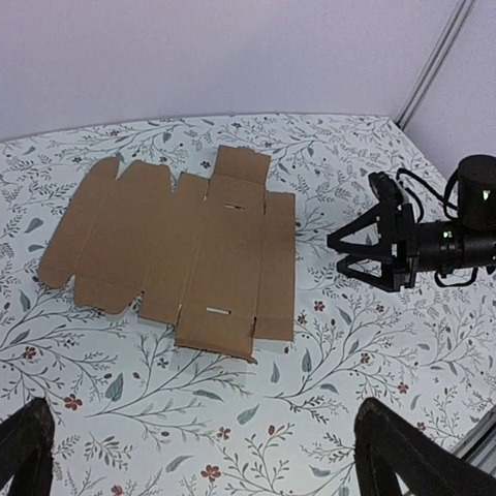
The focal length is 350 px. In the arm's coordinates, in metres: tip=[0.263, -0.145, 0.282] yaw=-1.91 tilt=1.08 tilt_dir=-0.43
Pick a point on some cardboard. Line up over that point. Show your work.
Cardboard: at (205, 247)
Where the gripper would land: (154, 453)
Gap right in the picture ≈ 0.049 m
Gap up in the picture ≈ 0.266 m
Picture right, in the arm's axes = (cos(yaw), sin(yaw)) = (cos(-1.91), sin(-1.91)) = (-0.333, -0.943)
Picture up, in the arm's axes = (-sin(yaw), cos(yaw)) = (0.943, -0.333)
Move = gap right × picture right + gap up × picture up = 0.049 × (-0.333, -0.943) + 0.266 × (0.943, -0.333) = (0.235, -0.135) m
New position = tip + move = (0.263, -0.145) + (0.235, -0.135) = (0.498, -0.280) m
Distance to move = √(0.235² + (-0.135)²) = 0.271 m
Lined up before the move (within 0.02 m)? 0.271 ≥ 0.02, so no
